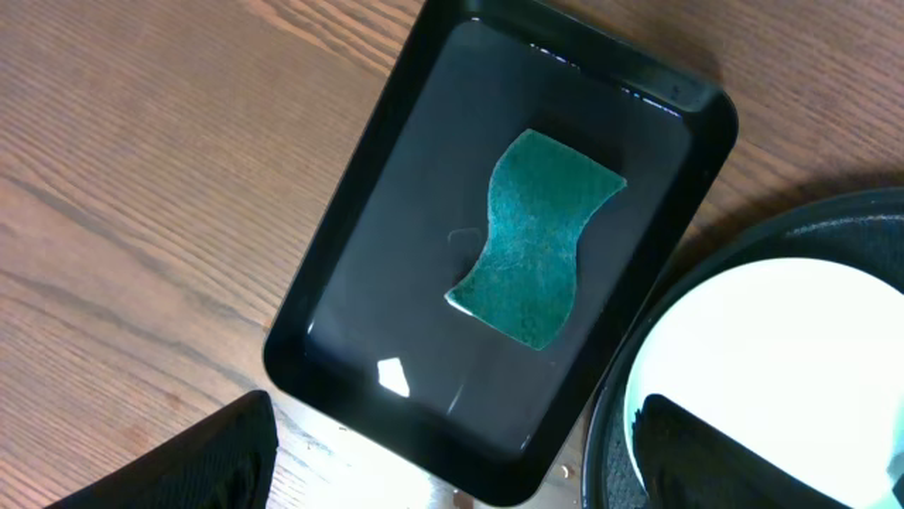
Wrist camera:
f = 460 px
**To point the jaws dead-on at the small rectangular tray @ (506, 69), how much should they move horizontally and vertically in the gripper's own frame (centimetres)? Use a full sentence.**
Lining the jaws up with the small rectangular tray requires a translation of 3 cm right and 5 cm up.

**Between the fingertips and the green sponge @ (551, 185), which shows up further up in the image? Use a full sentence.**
The green sponge @ (551, 185) is further up in the image.

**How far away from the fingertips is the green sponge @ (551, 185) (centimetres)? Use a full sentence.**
Right now, the green sponge is 19 cm from the gripper tips.

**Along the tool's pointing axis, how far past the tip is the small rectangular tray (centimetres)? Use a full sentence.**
Ignoring sideways offset, the small rectangular tray is ahead of the fingertips along the tool axis by 24 cm.

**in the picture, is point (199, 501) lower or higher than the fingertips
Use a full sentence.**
Point (199, 501) is lower in the picture.

